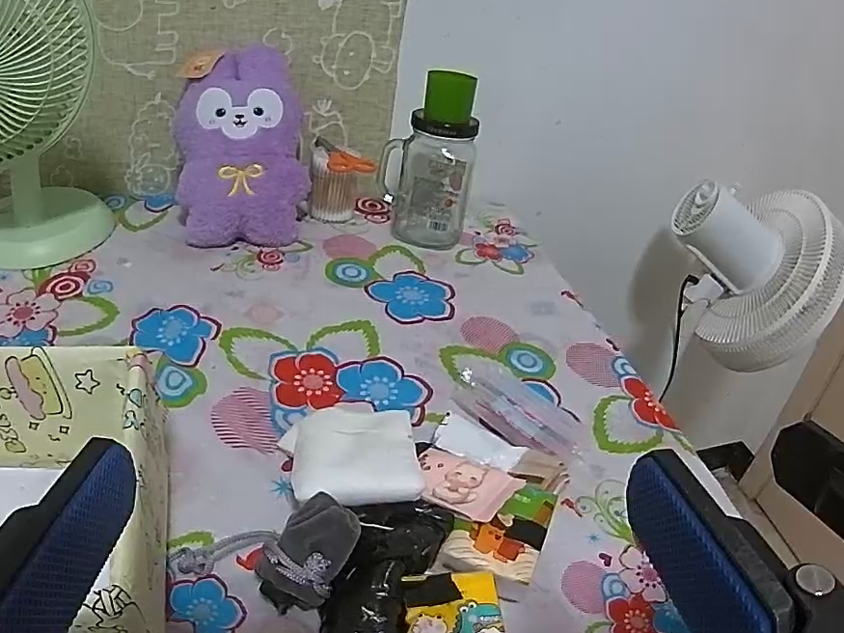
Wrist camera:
In image terms, which way, left or right, should the gripper shift to go from the green lid over to the purple plush toy? left
To put a marker next to the green lid on the side nearest the purple plush toy, should it go on the right or left of the green lid in the photo? left
